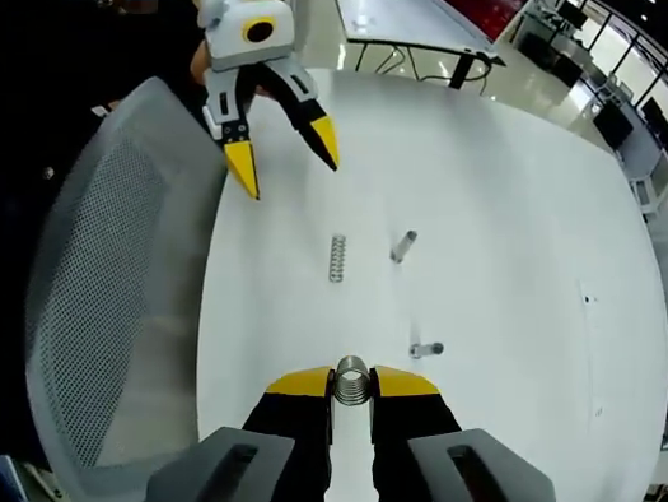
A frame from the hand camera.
How far is the point at column 346, row 227 from where the picture was taken? Round it. -> About 32 centimeters.
Please determine whether the point at column 232, row 315 is closer to the camera than the point at column 459, row 133. Return a boolean. -> true
If I drew a straight line from the point at column 356, row 210 to the point at column 169, row 367, how long would it be? Round it. -> approx 30 centimeters
Quick one: the point at column 356, row 210 or the point at column 388, row 87, which is farther out from the camera? -> I'd go with the point at column 388, row 87.
The point at column 169, row 367 is less than 44 centimeters from camera, true? Return a boolean. -> true
How far into the scene is the point at column 340, row 347, counting from the camera? Round it. -> I'd say 27 centimeters.
